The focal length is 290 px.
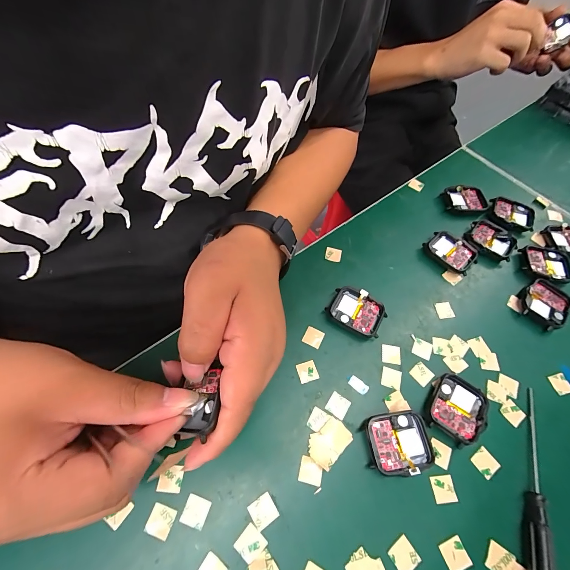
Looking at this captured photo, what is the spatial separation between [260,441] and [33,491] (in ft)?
0.42

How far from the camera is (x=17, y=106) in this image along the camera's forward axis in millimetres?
138

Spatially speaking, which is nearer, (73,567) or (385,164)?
(73,567)

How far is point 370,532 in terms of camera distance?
0.608ft

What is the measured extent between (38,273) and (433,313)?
321mm

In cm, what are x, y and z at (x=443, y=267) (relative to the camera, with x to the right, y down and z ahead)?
(15.7, -1.7, 28.7)

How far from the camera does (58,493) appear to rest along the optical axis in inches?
4.71

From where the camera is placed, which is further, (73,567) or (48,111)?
(73,567)

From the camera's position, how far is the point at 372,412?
8.70 inches

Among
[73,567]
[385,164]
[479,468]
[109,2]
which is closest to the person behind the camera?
[109,2]

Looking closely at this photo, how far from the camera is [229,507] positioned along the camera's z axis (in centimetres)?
18.7

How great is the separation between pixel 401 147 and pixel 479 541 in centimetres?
70.9

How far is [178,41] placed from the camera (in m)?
0.15

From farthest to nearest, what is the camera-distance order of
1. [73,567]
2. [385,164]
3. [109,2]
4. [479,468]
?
[385,164], [479,468], [73,567], [109,2]

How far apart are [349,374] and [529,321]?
0.18 m

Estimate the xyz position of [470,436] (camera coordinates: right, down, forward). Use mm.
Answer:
(134, 109, 209)

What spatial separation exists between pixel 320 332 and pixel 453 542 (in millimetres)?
159

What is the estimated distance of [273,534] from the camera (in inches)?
7.14

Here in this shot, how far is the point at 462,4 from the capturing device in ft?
1.68

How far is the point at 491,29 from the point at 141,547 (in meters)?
0.67

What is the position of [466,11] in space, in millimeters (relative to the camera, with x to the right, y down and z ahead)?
(334, -504, 532)

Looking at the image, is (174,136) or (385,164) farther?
(385,164)

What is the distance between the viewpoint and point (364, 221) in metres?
0.31
